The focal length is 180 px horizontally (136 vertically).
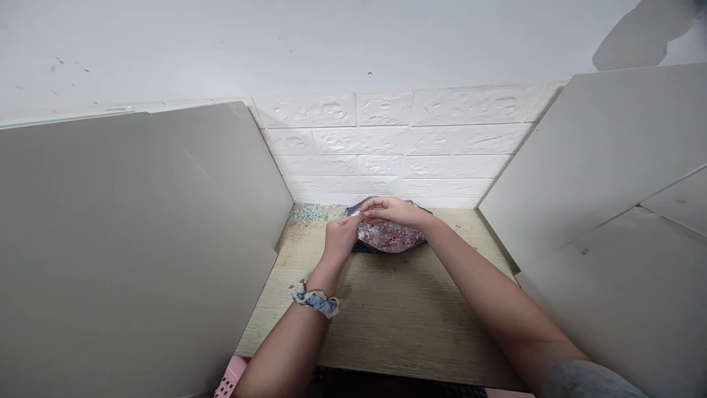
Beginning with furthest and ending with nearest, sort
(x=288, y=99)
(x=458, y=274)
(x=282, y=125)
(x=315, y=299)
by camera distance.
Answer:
1. (x=282, y=125)
2. (x=288, y=99)
3. (x=458, y=274)
4. (x=315, y=299)

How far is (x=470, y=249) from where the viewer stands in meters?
0.256

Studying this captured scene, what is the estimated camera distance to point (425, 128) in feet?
1.132

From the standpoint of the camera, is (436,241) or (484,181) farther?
(484,181)

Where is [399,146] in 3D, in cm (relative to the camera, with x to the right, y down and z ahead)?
(10.4, -15.2, 37.7)

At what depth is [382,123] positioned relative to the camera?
34.3cm

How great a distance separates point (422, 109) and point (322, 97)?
0.183 m

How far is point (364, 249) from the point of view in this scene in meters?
0.351

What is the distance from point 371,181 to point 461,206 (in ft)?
0.895

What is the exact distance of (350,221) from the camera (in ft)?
0.956

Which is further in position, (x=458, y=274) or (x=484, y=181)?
(x=484, y=181)

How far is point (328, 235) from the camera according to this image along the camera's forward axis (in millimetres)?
286

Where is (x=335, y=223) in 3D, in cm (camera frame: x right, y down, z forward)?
(-2.6, 5.2, 29.6)

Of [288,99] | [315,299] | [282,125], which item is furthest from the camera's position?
[282,125]

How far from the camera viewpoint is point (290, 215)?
495 millimetres

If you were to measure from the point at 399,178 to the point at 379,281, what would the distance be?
30.2cm

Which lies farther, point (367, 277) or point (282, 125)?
point (282, 125)

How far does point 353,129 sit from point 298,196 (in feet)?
0.975

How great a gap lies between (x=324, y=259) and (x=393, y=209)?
0.496ft

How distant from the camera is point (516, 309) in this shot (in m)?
0.211

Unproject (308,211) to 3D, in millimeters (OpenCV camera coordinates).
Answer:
(-121, 45, 505)

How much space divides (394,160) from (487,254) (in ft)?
1.082

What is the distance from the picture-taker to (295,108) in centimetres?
33.8
